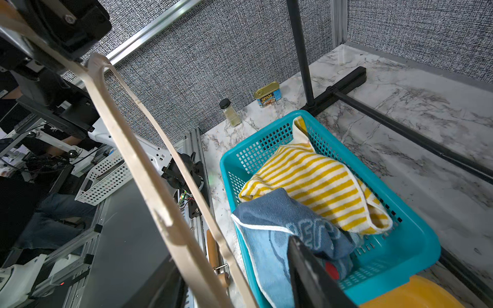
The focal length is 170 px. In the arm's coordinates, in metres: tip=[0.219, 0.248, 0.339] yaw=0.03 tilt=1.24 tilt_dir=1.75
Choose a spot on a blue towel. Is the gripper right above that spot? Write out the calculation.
Blue towel: at (273, 217)
Where the gripper would land: (312, 299)
Gap right in the image ≈ -0.020 m
Gap up in the image ≈ 0.088 m
Image right, in the arm's axes = (cos(yaw), sin(yaw)) = (cos(0.03), sin(0.03)) = (1.000, 0.030)
Image up, in the arm's axes = (-sin(yaw), cos(yaw)) = (-0.030, 1.000)
Move = gap right × image right + gap up × image up = -0.020 × (1.000, 0.030) + 0.088 × (-0.030, 1.000) = (-0.023, 0.087) m
Goal = tip + move = (0.219, 0.248) + (-0.023, 0.087) = (0.196, 0.335) m
Length of the move = √((-0.023)² + 0.087²) = 0.090 m
Lined up (within 0.02 m)? 0.090 ≥ 0.02, so no
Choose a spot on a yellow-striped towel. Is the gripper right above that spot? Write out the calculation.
Yellow-striped towel: at (317, 180)
Where the gripper would land: (312, 299)
Gap right in the image ≈ 0.065 m
Gap up in the image ≈ 0.167 m
Image right, in the arm's axes = (cos(yaw), sin(yaw)) = (cos(0.03), sin(0.03)) = (1.000, 0.030)
Image up, in the arm's axes = (-sin(yaw), cos(yaw)) = (-0.030, 1.000)
Move = gap right × image right + gap up × image up = 0.065 × (1.000, 0.030) + 0.167 × (-0.030, 1.000) = (0.060, 0.169) m
Goal = tip + move = (0.219, 0.248) + (0.060, 0.169) = (0.279, 0.417) m
Length of the move = √(0.060² + 0.169²) = 0.179 m
Lined up (within 0.02 m)? 0.179 ≥ 0.02, so no
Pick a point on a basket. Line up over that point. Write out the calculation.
Basket: at (384, 271)
Where the gripper would land: (312, 299)
Gap right in the image ≈ 0.108 m
Gap up in the image ≈ 0.018 m
Image right, in the arm's axes = (cos(yaw), sin(yaw)) = (cos(0.03), sin(0.03)) = (1.000, 0.030)
Image up, in the arm's axes = (-sin(yaw), cos(yaw)) = (-0.030, 1.000)
Move = gap right × image right + gap up × image up = 0.108 × (1.000, 0.030) + 0.018 × (-0.030, 1.000) = (0.107, 0.021) m
Goal = tip + move = (0.219, 0.248) + (0.107, 0.021) = (0.326, 0.269) m
Length of the move = √(0.107² + 0.021²) = 0.109 m
Lined up before the move (within 0.02 m)? 0.109 ≥ 0.02, so no
